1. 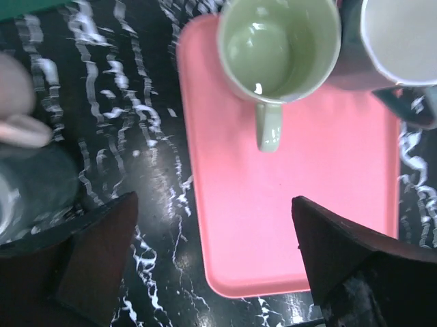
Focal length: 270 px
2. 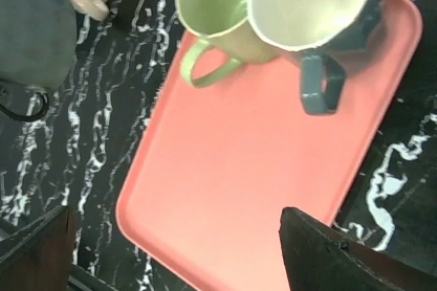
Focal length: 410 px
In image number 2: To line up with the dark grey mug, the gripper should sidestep left.
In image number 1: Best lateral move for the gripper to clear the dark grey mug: left.
